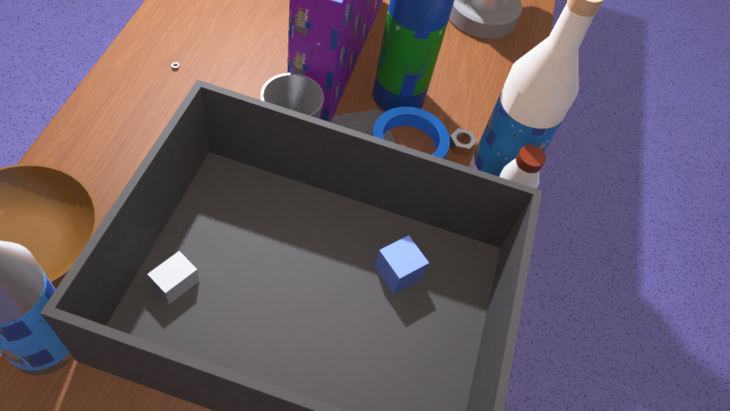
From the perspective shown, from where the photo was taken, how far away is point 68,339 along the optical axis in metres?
0.568

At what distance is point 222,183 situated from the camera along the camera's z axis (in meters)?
0.763

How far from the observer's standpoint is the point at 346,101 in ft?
2.858

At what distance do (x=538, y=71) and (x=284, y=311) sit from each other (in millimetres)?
371

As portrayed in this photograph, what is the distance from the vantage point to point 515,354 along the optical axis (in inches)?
57.31

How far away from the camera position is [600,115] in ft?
6.341

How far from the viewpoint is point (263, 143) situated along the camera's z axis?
29.06 inches

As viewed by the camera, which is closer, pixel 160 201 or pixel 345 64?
pixel 160 201

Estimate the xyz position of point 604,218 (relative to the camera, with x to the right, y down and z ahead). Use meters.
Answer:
(0.660, 0.035, 1.712)

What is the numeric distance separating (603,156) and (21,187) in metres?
1.580

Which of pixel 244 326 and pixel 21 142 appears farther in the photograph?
pixel 21 142

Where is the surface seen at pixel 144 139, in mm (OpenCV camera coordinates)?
(-281, -84, 791)

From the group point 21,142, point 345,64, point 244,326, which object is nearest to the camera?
point 244,326

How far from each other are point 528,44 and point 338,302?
1.810 ft

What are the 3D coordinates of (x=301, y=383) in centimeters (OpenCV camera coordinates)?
(-6.5, 18.3, 63.9)

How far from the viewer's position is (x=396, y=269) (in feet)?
2.233

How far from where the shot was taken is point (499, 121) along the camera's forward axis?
2.318 ft

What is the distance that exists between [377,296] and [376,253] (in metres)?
0.056

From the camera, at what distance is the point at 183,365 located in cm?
52.2

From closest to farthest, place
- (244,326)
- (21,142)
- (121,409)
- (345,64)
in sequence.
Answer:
1. (121,409)
2. (244,326)
3. (345,64)
4. (21,142)

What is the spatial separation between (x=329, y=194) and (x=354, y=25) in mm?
219

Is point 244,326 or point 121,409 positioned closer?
point 121,409

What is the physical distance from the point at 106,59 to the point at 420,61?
1.427 ft
